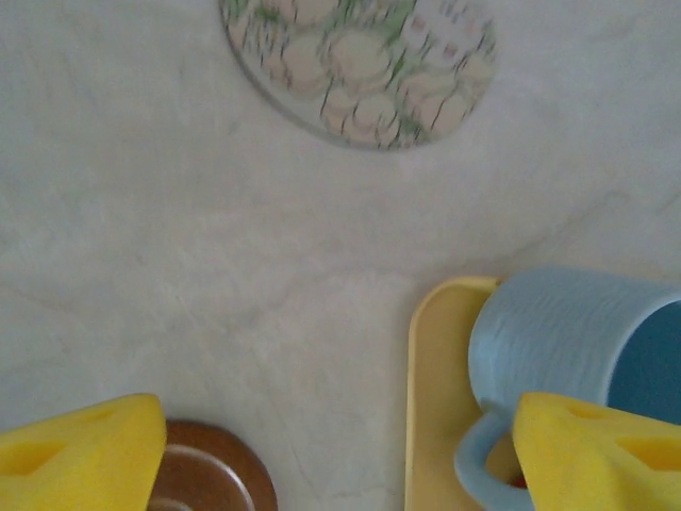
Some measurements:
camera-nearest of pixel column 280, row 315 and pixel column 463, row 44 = pixel column 280, row 315
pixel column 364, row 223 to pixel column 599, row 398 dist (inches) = 5.5
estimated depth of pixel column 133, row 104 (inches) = 8.8
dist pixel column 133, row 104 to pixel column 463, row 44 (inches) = 8.3
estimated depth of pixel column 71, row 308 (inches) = 7.9
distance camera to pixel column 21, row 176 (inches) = 8.1
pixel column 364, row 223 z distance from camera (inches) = 9.6
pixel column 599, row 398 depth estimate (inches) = 6.2
